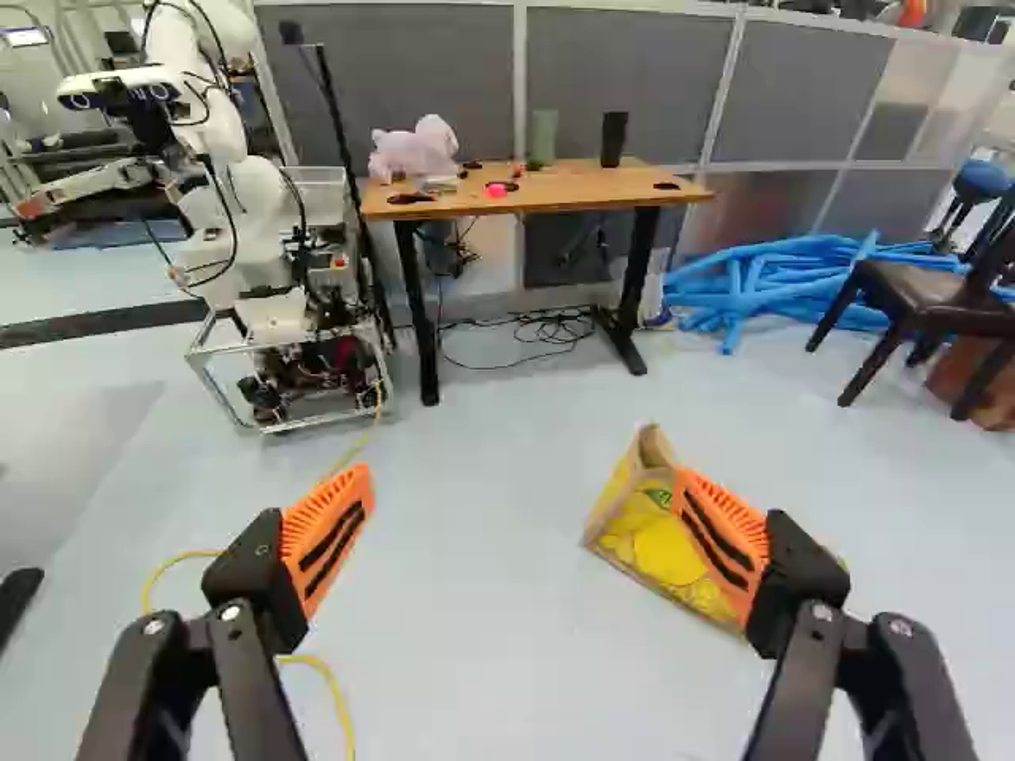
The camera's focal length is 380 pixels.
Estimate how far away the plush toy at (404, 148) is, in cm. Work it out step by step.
True size ≈ 28.0 cm
Opposite edges: (371, 153), (458, 142)
Size in pixels = √((458 - 371)² + (153 - 142)²) = 88 px
Distance = focal length × true size / size in pixels = 380 × 28.0 / 88 = 120.9 cm
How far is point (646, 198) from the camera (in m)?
1.129
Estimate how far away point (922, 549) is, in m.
1.038
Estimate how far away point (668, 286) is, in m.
2.010
